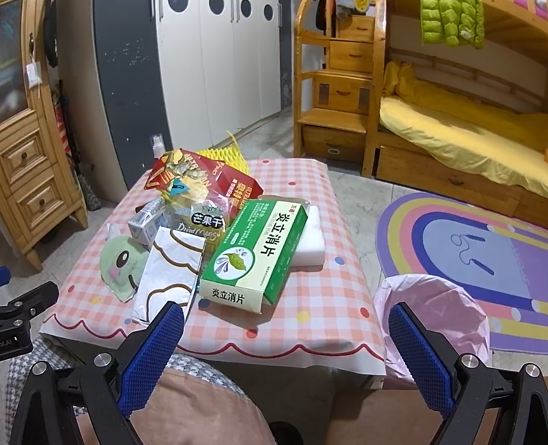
1. Please report the distance between the lens and the spot at pixel [280, 421].
19.0in.
2. Find a green box and give the pixel.
[254, 257]
3. What distance is the pink-lined bin from the camera at?
19.3in.
